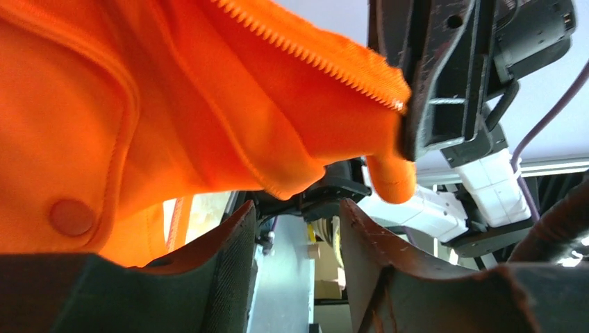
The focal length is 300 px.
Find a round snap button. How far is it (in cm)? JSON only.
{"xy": [72, 216], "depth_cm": 12.3}
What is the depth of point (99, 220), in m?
0.13
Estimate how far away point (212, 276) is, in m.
0.07
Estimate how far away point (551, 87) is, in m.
0.63
